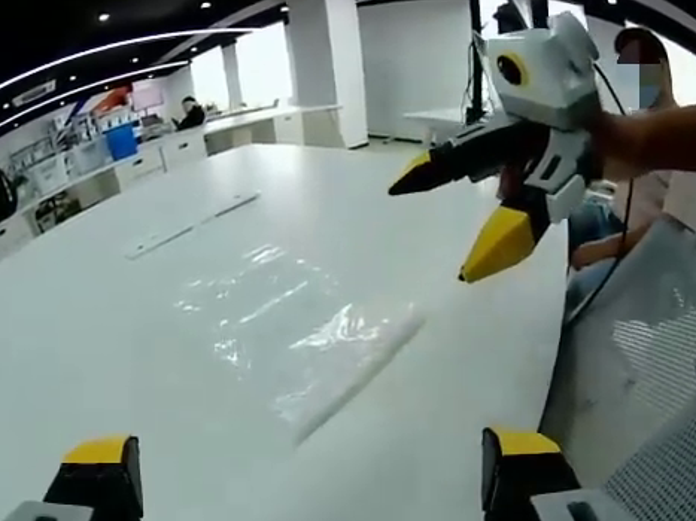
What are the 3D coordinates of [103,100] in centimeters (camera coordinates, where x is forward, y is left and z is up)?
(455.5, 499.3, 366.4)

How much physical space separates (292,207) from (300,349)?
34.6 centimetres

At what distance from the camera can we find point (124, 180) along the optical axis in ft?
6.188

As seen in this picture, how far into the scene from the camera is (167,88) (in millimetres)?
5518

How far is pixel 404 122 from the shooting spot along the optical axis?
4593 millimetres

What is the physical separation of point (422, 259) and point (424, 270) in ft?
0.079

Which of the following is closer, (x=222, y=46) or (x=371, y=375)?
(x=371, y=375)

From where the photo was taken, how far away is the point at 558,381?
0.754 ft

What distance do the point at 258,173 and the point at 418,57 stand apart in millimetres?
4448

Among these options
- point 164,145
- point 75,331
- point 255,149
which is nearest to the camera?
point 75,331

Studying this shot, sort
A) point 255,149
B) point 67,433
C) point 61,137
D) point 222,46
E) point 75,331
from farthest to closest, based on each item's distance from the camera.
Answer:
1. point 222,46
2. point 61,137
3. point 255,149
4. point 75,331
5. point 67,433

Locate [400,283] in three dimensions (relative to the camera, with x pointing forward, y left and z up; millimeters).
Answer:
(354, -59, -25)

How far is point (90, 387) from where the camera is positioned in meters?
0.212

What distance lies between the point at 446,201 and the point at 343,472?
0.510 m

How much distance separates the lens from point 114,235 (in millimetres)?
533

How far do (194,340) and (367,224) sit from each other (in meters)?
0.311

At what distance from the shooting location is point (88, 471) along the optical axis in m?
0.048

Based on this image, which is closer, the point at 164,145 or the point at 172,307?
the point at 172,307

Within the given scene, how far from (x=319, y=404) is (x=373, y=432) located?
0.048m

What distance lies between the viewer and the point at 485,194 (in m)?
0.626

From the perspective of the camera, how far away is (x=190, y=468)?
16.5 cm

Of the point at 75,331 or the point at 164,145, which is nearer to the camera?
the point at 75,331

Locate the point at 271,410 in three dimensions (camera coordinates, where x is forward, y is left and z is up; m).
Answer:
(0.215, 0.056, -0.114)
